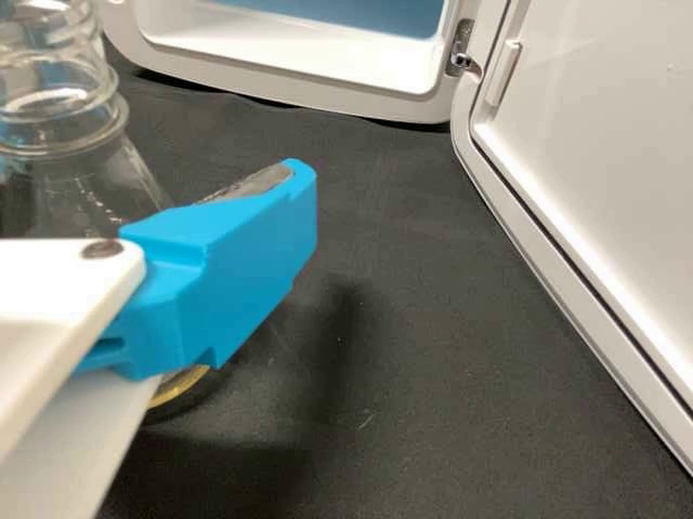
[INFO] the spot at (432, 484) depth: 17.4 cm
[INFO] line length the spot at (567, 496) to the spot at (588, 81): 17.2 cm
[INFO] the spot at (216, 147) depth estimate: 30.6 cm
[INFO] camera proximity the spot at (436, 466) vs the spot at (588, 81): The spot at (436, 466)
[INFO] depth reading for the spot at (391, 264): 24.8 cm
